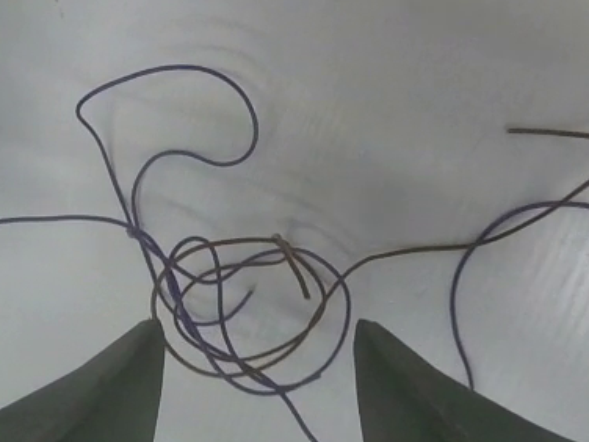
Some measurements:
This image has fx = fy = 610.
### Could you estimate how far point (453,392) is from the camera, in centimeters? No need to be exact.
10 cm

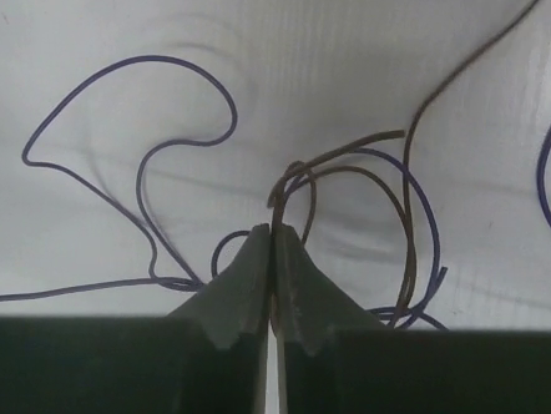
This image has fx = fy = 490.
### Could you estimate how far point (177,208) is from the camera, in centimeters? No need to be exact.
20 cm

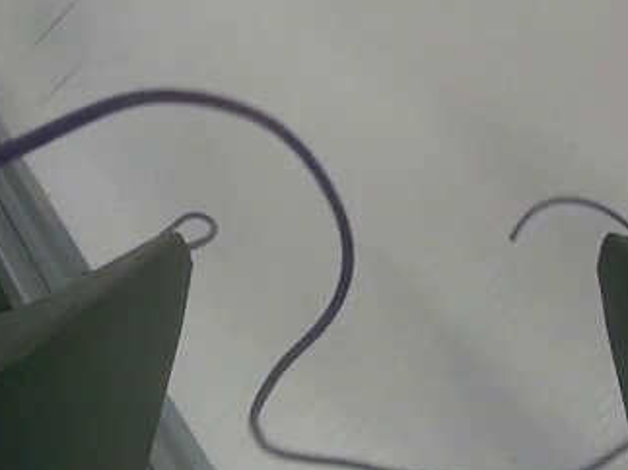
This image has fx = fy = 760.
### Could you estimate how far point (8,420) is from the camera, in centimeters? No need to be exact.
9 cm

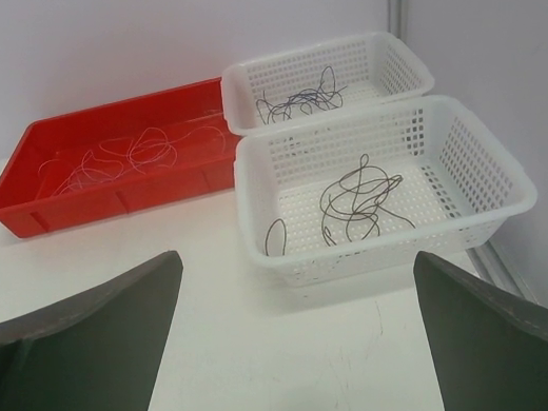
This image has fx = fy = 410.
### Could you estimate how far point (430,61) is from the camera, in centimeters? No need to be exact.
71 cm

